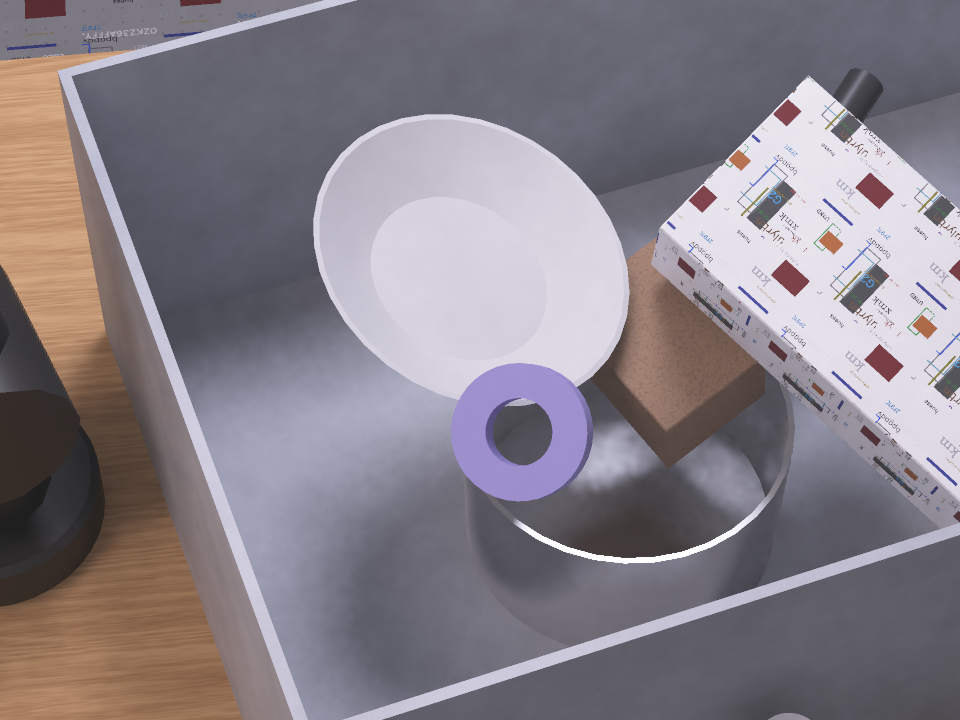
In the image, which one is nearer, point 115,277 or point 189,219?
point 115,277

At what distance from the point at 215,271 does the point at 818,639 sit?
1.483 ft

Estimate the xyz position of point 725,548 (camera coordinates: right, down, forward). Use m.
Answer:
(0.122, 0.094, 1.382)

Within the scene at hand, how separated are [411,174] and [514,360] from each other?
11.1cm

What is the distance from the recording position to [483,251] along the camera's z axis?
1.404 m

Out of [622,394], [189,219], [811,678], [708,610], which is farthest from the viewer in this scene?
[189,219]

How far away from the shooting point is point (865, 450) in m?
1.357

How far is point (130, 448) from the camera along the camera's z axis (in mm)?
1522

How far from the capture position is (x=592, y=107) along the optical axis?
1.554 metres

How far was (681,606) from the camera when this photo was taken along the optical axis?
55.54 inches

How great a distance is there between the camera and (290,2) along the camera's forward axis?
2.731 metres

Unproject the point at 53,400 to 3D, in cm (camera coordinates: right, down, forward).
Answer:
(-20.8, 2.0, 135.8)

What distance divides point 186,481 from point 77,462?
0.147 metres

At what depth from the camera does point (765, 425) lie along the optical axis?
146.7cm

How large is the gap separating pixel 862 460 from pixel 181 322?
15.25 inches

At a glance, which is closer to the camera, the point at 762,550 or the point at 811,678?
the point at 811,678

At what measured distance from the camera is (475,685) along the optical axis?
1187 millimetres

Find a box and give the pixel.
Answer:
(674,367)
